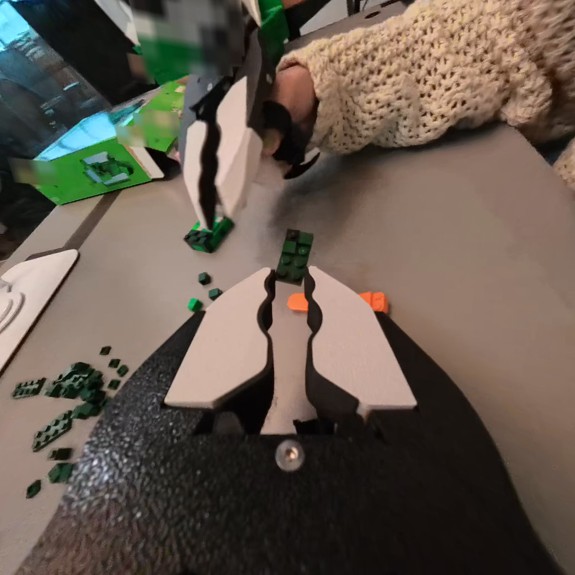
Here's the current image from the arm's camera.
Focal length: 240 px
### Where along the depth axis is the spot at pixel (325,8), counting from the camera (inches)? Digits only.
91.7

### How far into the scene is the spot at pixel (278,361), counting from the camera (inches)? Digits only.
6.9

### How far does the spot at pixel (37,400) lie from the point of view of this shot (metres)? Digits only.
0.226

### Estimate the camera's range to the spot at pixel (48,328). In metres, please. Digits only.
0.282

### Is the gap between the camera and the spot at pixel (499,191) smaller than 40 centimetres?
Yep

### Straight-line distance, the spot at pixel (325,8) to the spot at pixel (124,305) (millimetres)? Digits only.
3454

